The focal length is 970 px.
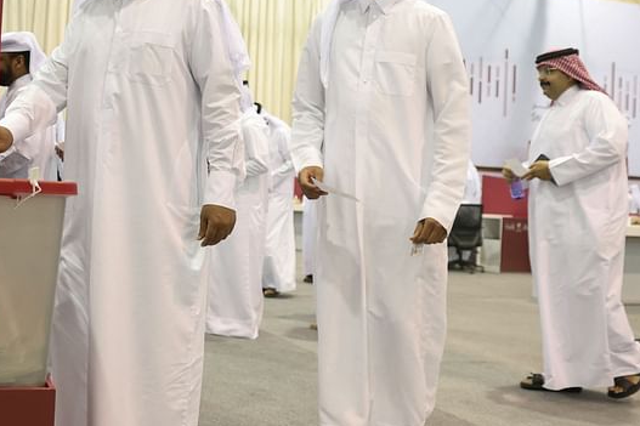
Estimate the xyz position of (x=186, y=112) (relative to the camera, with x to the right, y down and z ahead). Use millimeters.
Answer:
(-316, -239, 2282)

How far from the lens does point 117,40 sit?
88.1 inches

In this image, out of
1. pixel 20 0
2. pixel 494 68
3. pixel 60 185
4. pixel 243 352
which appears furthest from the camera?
pixel 494 68

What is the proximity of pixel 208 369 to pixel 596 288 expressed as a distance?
1.71 metres

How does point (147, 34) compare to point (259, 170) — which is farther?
point (259, 170)

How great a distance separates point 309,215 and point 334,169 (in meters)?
5.13

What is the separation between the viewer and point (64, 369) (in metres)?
2.28

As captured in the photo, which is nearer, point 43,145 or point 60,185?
point 60,185

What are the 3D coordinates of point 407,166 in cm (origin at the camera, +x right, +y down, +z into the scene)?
(25, -13, 276)

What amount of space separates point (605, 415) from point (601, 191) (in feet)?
3.14

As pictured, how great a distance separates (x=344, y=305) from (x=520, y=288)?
695cm

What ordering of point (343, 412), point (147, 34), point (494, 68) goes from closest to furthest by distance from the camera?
point (147, 34) < point (343, 412) < point (494, 68)

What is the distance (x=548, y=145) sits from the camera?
437 cm

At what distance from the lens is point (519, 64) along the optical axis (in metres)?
14.1

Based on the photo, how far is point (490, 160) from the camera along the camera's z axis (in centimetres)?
1389

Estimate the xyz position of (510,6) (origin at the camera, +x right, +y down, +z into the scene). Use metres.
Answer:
(2.75, -2.98, 14.10)

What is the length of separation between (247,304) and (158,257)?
3.11 m

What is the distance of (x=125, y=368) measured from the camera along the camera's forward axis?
2.18 meters

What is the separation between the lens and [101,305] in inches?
84.8

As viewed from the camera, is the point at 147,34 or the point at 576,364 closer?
the point at 147,34

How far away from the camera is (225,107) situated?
227 centimetres

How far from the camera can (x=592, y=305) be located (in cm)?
415

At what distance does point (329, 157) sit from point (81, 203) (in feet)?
2.82
